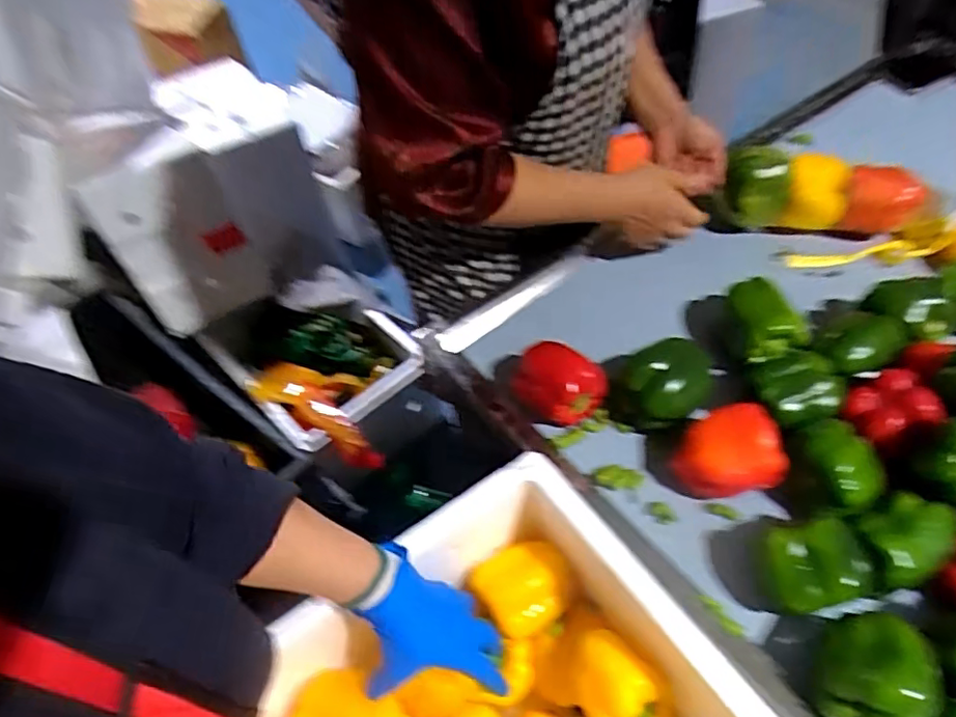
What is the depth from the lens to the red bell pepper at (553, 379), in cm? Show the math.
Opposite edges: (510, 384), (608, 384)
Actual size parallel to the image plane: about 10.8 cm
Apparent size = 608 - 510 = 98 px
Focal length: about 600 px
Distance from the camera = focal length * actual size / apparent size = 600 * 10.8 / 98 = 66.1 cm
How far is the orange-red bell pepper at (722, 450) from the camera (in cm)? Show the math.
Opposite edges: (670, 459), (789, 458)
Actual size parallel to the image plane: about 11.9 cm
Apparent size = sqrt((789 - 670)^2 + (459 - 458)^2) = 119 px
Distance from the camera = focal length * actual size / apparent size = 600 * 11.9 / 119 = 60.0 cm
